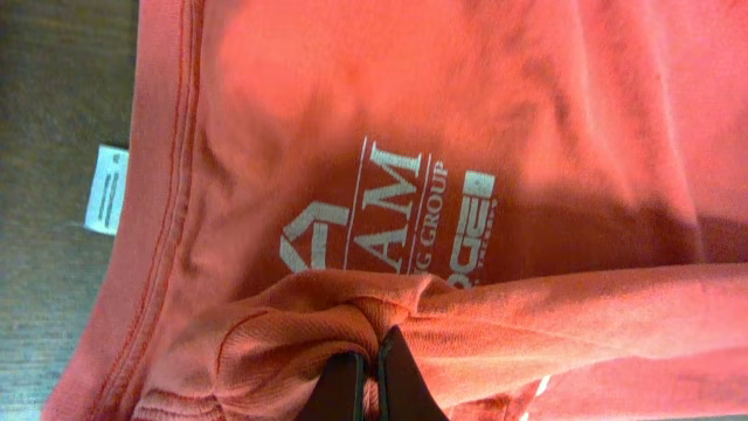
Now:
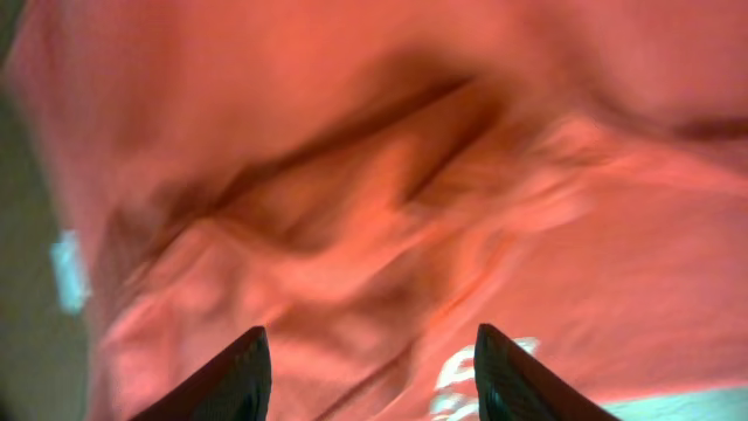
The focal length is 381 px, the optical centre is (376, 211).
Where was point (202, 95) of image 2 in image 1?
[377, 34]
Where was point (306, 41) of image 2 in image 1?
[486, 28]
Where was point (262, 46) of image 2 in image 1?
[448, 14]
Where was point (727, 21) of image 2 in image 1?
out of view
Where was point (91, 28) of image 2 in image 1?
out of view
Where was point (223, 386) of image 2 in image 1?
on the gripper
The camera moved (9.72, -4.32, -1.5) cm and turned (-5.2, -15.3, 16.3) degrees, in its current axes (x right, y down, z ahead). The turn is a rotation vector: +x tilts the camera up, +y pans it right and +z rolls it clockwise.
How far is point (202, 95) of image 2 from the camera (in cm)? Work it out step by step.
Same point in image 1: (377, 34)
Lens distortion: small
Without the rotation = (377, 34) rotated by (5.2, 15.3, -16.3) degrees = (423, -21)
Parallax in x = 423 − 202 = 221 px
Pixels from centre = 423 − 376 = 47 px
Depth = (focal length × move right − pixels from centre × move ahead) / parallax = (381 × 9.72 − 47 × (-1.5)) / 221 = (3703.32 − (-70.5)) / 221 = 3773.82 / 221 = 17.1 cm
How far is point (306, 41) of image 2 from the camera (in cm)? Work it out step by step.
Same point in image 1: (486, 28)
Lens distortion: small
Without the rotation = (486, 28) rotated by (5.2, 15.3, -16.3) degrees = (543, -83)
Parallax in x = 543 − 306 = 237 px
Pixels from centre = 543 − 376 = 167 px
Depth = (focal length × move right − pixels from centre × move ahead) / parallax = (381 × 9.72 − 167 × (-1.5)) / 237 = (3703.32 − (-250.5)) / 237 = 3953.82 / 237 = 16.7 cm
